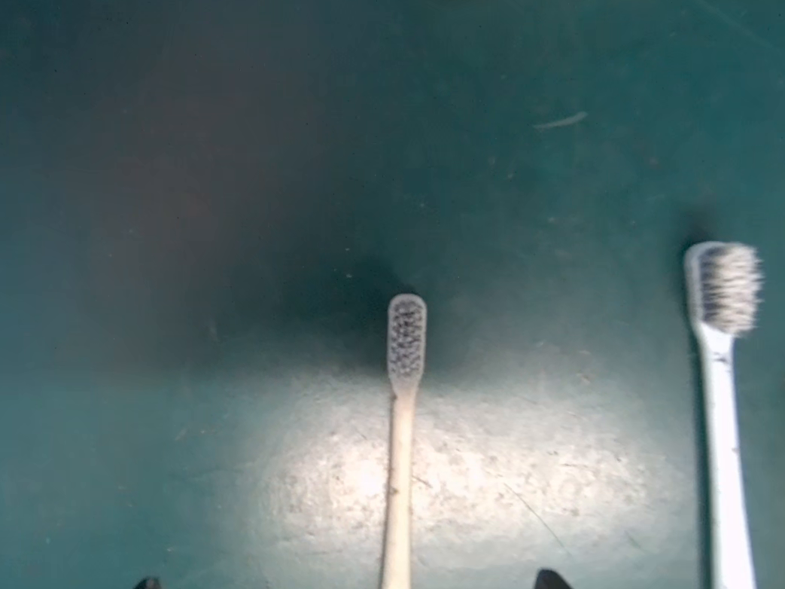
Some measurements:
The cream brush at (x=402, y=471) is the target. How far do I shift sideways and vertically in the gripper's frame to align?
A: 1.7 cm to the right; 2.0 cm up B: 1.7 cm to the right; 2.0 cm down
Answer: B
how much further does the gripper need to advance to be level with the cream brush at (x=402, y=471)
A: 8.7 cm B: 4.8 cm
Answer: B
